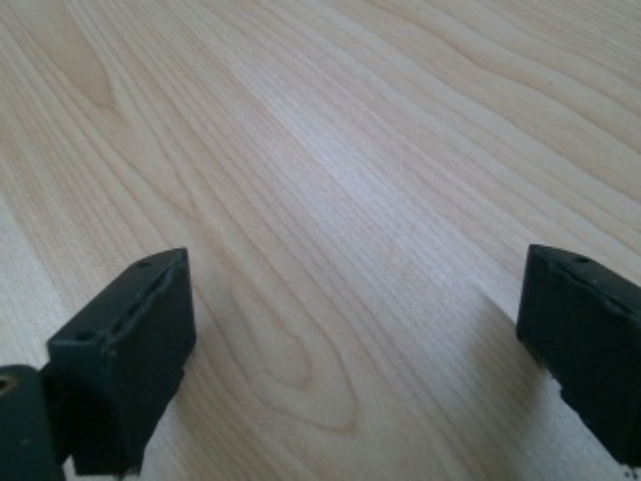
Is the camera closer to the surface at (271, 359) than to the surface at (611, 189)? Yes
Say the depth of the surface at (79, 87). Looking through the camera, the surface at (79, 87) is about 14.3 centimetres away.
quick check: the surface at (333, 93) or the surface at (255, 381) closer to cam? Looking at the surface at (333, 93) and the surface at (255, 381), the camera sits closer to the surface at (255, 381).
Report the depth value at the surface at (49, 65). The depth of the surface at (49, 65) is 14.8 centimetres.
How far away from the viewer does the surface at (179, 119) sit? Looking through the camera, the surface at (179, 119) is about 13.6 centimetres away.
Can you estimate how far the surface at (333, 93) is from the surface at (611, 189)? The distance of the surface at (611, 189) from the surface at (333, 93) is about 8.7 centimetres.
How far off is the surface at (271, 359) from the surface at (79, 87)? The Euclidean distance from the surface at (79, 87) to the surface at (271, 359) measures 11.3 centimetres.
